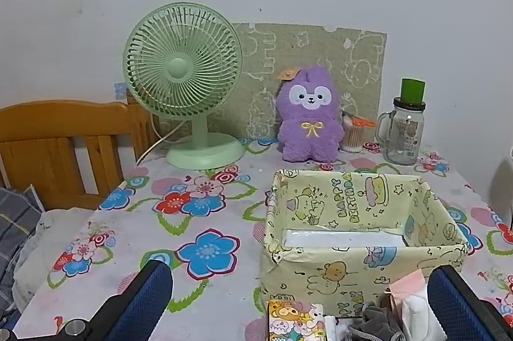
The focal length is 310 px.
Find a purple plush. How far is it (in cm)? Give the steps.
Pixel: (307, 101)
Edge pixels: (281, 116), (339, 113)
Apparent size = √((339 − 281)² + (116 − 113)²) = 58 px
Physical size ≈ 12.4 cm
Depth = focal length × physical size ÷ apparent size = 310 × 12.4 ÷ 58 = 66.3 cm
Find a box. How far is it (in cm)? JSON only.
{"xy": [340, 279], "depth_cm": 26.1}
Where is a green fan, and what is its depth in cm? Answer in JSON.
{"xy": [183, 55], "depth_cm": 45.1}
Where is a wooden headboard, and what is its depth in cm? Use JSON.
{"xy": [52, 122], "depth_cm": 66.1}
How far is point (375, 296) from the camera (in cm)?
27.7
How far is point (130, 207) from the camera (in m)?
0.453
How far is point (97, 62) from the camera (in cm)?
63.6
